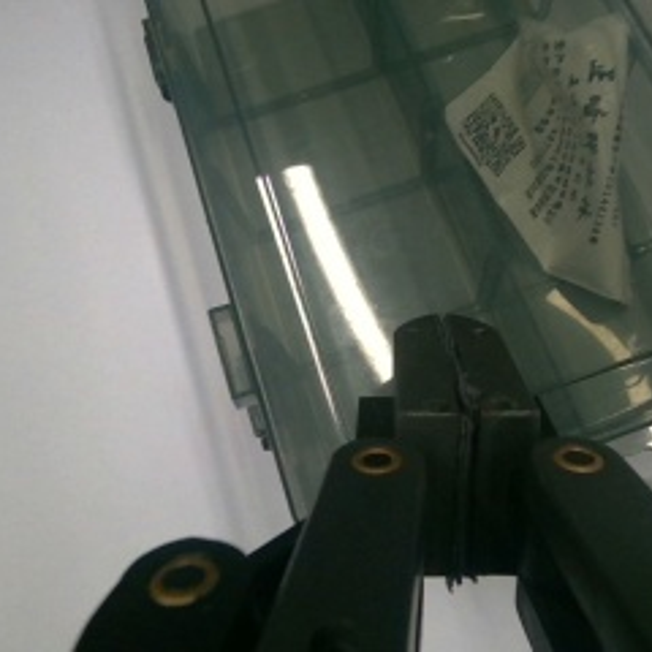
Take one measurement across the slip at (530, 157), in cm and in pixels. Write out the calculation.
Real span ≈ 4.1 cm
Edges: (468, 157), (615, 157)
Span in pixels = 615 − 468 = 147 px
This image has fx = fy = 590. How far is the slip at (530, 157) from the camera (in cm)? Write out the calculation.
Distance from the camera = focal length × real span / span in pixels = 590 × 4.1 / 147 = 16.5 cm
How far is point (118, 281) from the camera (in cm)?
19.4
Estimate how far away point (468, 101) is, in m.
0.174
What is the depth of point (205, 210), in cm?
19.2
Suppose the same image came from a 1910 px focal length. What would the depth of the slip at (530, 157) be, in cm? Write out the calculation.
Distance from the camera = focal length × real span / span in pixels = 1910 × 4.1 / 147 = 53.3 cm
